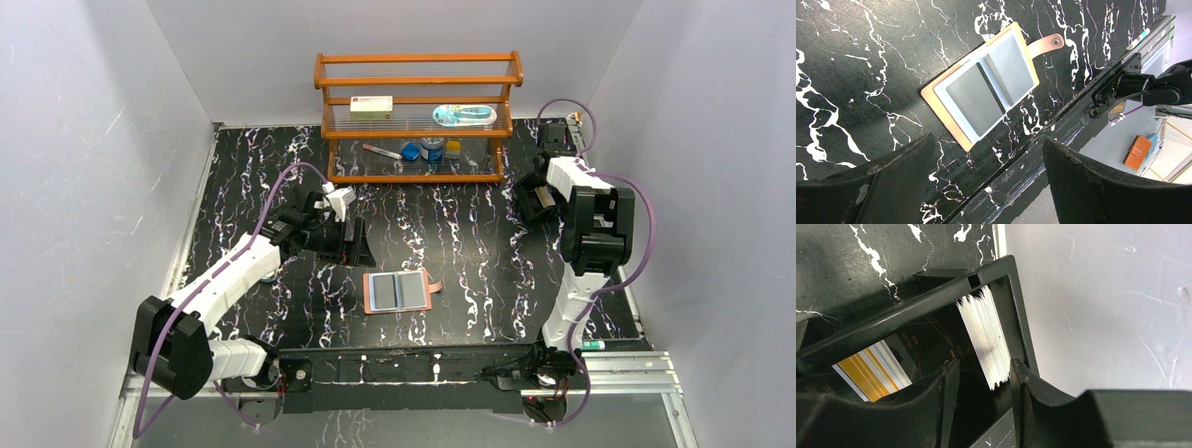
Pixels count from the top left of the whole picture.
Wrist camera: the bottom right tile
State the lateral offset of the black tray at [912, 310] with respect to the gripper tips. [m] No need to be exact. 0.03 metres left
